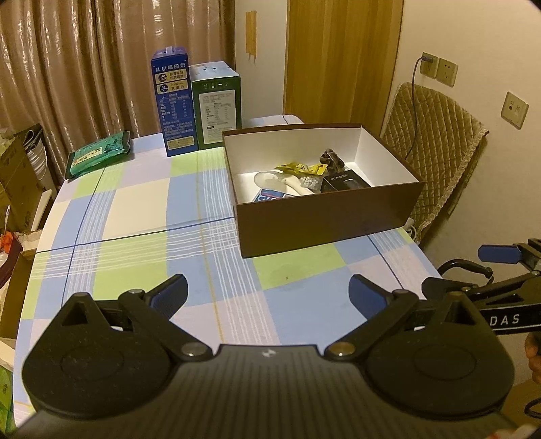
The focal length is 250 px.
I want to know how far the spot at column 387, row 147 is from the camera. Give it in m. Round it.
0.48 m.
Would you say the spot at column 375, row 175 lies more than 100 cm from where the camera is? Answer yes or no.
No.
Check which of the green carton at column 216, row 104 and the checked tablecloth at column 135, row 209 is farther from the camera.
The green carton.
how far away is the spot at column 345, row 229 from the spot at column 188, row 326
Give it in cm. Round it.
30 cm.
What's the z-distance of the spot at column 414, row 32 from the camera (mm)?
631 mm.
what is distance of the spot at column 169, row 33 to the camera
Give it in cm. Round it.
107 cm.
